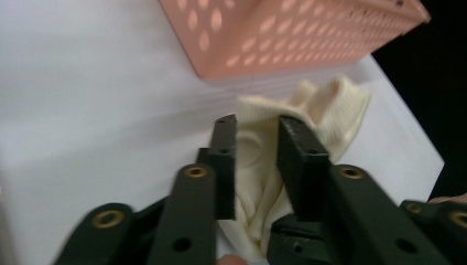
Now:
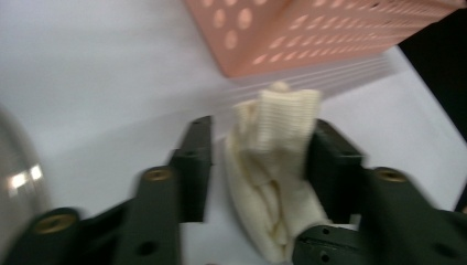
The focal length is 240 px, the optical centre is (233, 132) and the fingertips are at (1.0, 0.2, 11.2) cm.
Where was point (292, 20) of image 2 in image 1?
[261, 22]
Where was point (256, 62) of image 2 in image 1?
[229, 64]
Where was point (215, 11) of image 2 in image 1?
[188, 13]
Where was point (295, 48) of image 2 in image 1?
[268, 51]
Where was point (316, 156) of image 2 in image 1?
[286, 154]
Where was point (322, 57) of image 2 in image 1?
[296, 63]
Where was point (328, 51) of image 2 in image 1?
[302, 56]
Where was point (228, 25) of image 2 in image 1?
[201, 27]
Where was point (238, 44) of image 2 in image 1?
[210, 45]
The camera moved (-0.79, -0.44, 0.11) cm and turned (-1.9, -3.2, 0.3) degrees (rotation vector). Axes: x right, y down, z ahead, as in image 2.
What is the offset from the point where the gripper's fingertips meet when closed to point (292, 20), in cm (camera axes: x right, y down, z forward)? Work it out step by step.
Match in image 1: (261, 22)
Lens distortion: small
With the camera's turn undone = (261, 22) rotated by (1.9, 3.2, -0.3) degrees = (275, 11)
Shift in x = 275 − 292 = -17 px
Pixels from centre = 275 − 233 = 42 px
Depth = (focal length × move right − pixels from centre × move ahead) / shift = (240 × (-0.79) − 42 × 0.11) / (-17) = (-189.6 − 4.62) / (-17) = -194.22 / (-17) = 11.4 cm
Right of the camera = (x − centre x) × depth / focal length = (292 − 233) × 11.4 / 240 = 2.8 cm
Down from the camera = (y − centre y) × depth / focal length = (20 − 132) × 11.4 / 240 = -5.3 cm
Offset = (right, down, depth) − fingertips = (2.8, -5.3, 11.4) − (1.0, 0.2, 11.2) = (1.8, -5.5, 0.2) cm
Would the fingertips close on that exact spot? no
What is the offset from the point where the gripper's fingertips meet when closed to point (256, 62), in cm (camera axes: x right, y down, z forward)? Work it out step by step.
Match in image 1: (229, 64)
Lens distortion: small
With the camera's turn undone = (229, 64) rotated by (1.9, 3.2, -0.3) degrees = (242, 55)
Shift in x = 242 − 256 = -14 px
Pixels from centre = 242 − 233 = 9 px
Depth = (focal length × move right − pixels from centre × move ahead) / shift = (240 × (-0.79) − 9 × 0.11) / (-14) = (-189.6 − 0.99) / (-14) = -190.59 / (-14) = 13.6 cm
Right of the camera = (x − centre x) × depth / focal length = (256 − 233) × 13.6 / 240 = 1.3 cm
Down from the camera = (y − centre y) × depth / focal length = (62 − 132) × 13.6 / 240 = -4.0 cm
Offset = (right, down, depth) − fingertips = (1.3, -4.0, 13.6) − (1.0, 0.2, 11.2) = (0.3, -4.2, 2.4) cm
Would the fingertips close on that exact spot? no
